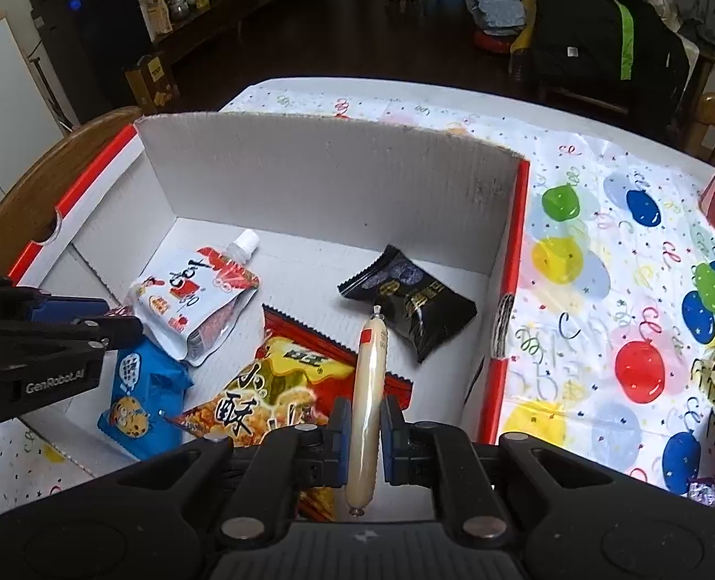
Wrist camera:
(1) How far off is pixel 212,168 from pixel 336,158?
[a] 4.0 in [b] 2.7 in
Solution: [a] 4.0 in
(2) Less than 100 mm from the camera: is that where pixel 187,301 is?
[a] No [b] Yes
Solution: [a] No
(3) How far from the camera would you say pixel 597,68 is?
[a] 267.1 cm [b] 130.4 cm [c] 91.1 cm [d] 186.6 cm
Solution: [b] 130.4 cm
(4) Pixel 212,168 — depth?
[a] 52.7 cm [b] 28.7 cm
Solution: [b] 28.7 cm
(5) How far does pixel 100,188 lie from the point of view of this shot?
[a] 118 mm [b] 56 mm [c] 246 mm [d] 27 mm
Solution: [c] 246 mm
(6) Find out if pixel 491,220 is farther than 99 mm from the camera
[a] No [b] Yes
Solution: [b] Yes
